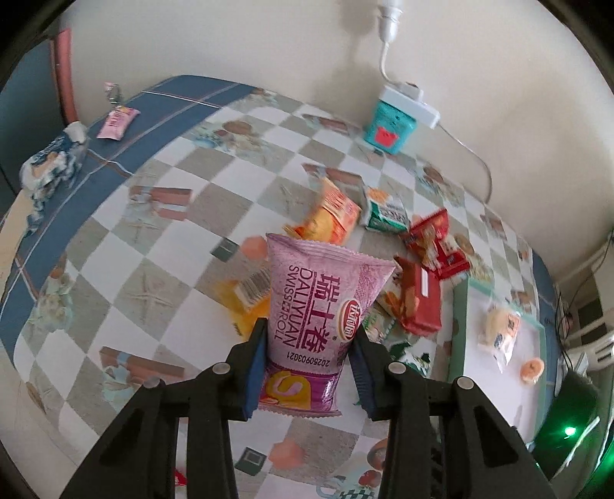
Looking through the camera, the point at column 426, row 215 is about 13.6 in away.
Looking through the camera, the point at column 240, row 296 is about 7.2 in away.
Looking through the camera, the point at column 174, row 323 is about 7.2 in away.
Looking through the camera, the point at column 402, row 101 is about 12.6 in away.
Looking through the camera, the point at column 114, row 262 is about 7.4 in away.
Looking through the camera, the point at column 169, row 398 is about 2.5 in away.
